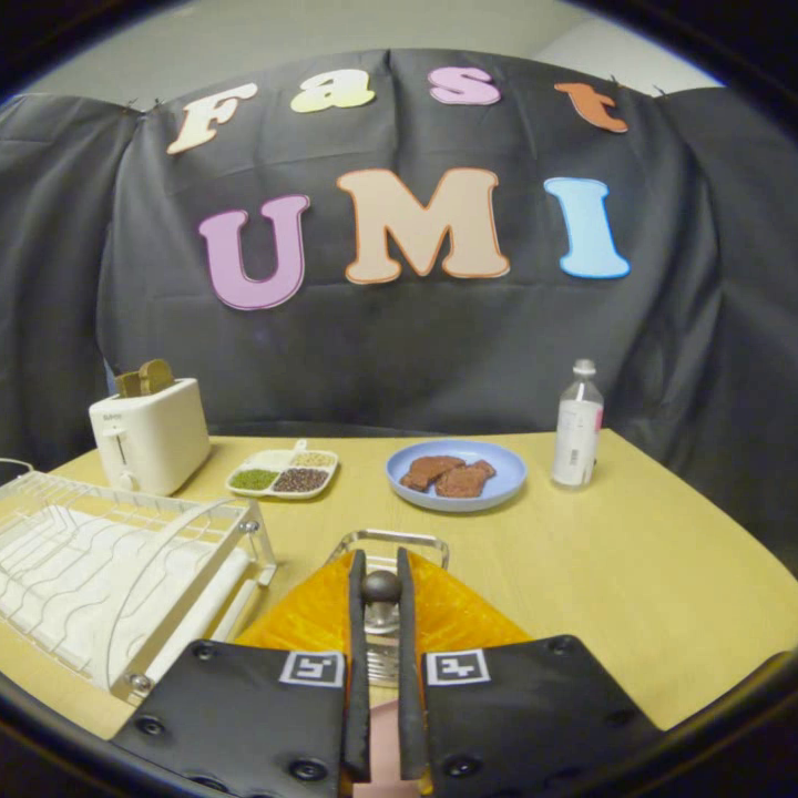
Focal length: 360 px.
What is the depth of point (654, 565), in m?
0.282
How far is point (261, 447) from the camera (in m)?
0.699
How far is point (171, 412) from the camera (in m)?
0.505
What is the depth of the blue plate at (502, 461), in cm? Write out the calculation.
True size: about 21.0 cm
Opposite edges: (387, 475), (525, 475)
Size in the image = 525 - 387 = 138 px
Distance = focal length * true size / size in the image = 360 * 21.0 / 138 = 54.8 cm
